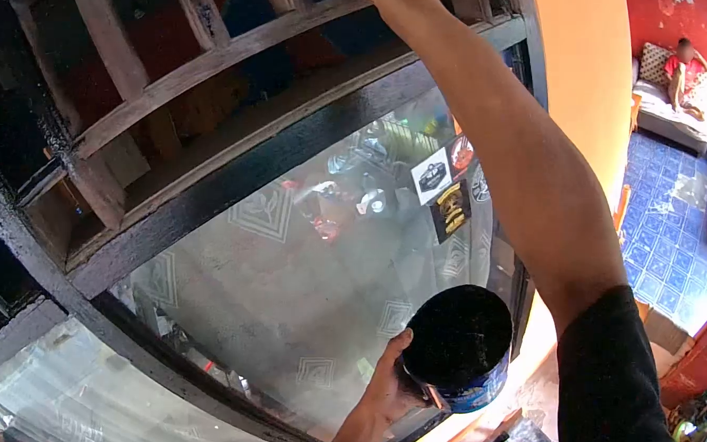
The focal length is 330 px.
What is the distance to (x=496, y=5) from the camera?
31.6cm

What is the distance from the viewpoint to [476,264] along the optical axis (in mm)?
701

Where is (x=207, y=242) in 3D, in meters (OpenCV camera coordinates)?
(-0.176, 0.029, 0.367)

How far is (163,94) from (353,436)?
435 mm

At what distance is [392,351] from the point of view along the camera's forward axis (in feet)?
1.290

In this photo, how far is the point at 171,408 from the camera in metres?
0.447

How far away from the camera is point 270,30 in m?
0.214

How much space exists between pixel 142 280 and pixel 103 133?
0.205 m

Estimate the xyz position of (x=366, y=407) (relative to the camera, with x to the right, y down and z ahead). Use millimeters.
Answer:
(22, 246, 378)

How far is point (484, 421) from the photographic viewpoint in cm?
138.6

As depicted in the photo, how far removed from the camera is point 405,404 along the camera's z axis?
396mm

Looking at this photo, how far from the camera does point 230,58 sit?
8.29 inches

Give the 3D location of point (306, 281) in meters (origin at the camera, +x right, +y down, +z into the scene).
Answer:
(-0.067, 0.090, 0.469)

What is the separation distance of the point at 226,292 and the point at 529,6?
0.589 meters

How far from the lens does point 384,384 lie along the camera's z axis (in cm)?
38.4
